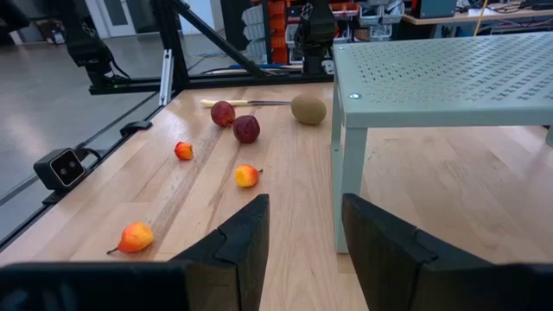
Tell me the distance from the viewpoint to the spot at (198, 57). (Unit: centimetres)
About 359.2 centimetres
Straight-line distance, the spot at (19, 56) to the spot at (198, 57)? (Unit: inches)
About 162.2 inches
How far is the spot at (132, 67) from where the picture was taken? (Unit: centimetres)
About 314.8 centimetres
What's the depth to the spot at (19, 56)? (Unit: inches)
About 203.7 inches
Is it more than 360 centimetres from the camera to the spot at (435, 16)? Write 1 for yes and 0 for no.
0
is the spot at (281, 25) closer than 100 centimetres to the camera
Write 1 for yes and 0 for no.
0
